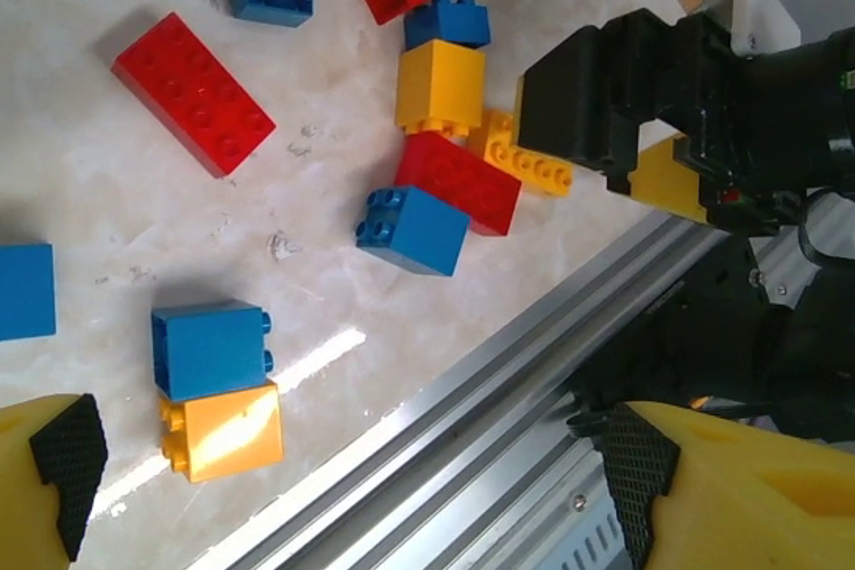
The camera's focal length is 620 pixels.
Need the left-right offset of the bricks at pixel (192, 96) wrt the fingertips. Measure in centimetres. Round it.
left: 7 centimetres
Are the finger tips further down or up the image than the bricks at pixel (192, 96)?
down
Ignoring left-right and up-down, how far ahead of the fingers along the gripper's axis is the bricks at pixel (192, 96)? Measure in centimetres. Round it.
17 centimetres
